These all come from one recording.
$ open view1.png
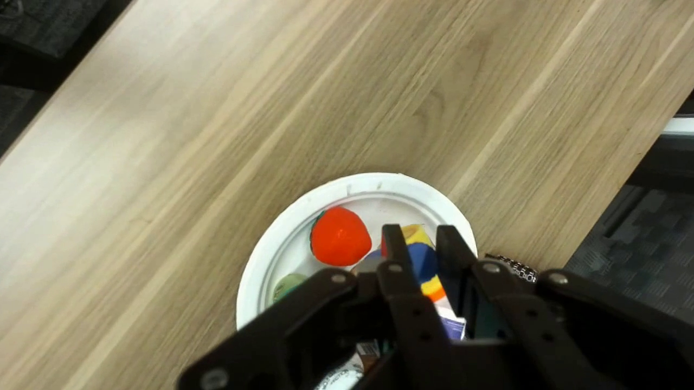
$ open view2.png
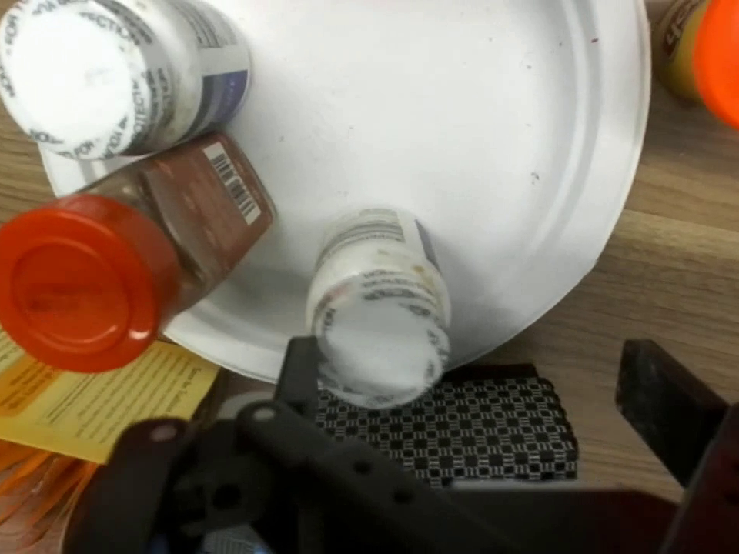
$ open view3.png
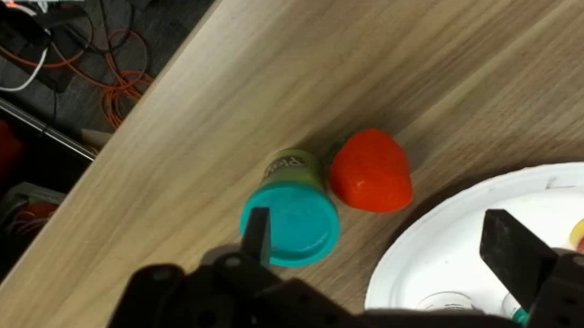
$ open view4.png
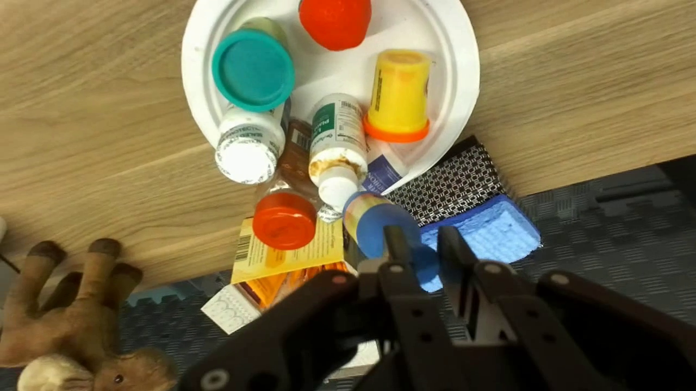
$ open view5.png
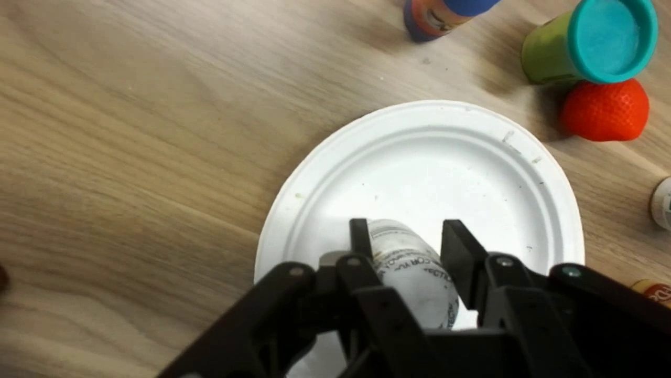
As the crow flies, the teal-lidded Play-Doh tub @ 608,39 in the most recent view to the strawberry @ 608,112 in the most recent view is 4.3 centimetres.
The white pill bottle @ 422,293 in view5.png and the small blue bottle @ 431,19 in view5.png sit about 14.5 centimetres from each other.
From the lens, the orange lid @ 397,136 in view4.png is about 29.4 centimetres away.
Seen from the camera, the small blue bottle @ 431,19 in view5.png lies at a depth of 20.8 centimetres.
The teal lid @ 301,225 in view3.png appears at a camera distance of 20.5 centimetres.
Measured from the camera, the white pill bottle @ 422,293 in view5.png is 15.7 centimetres away.
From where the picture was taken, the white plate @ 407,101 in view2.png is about 21.3 centimetres away.
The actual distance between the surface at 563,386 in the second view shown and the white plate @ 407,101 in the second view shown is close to 14.4 centimetres.
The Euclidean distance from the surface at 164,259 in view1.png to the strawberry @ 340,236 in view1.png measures 13.3 centimetres.
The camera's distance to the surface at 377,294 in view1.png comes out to 12.0 centimetres.
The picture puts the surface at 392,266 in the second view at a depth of 15.5 centimetres.
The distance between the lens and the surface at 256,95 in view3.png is 22.6 centimetres.
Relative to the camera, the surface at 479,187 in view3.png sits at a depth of 22.1 centimetres.
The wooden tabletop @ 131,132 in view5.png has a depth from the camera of 22.0 centimetres.
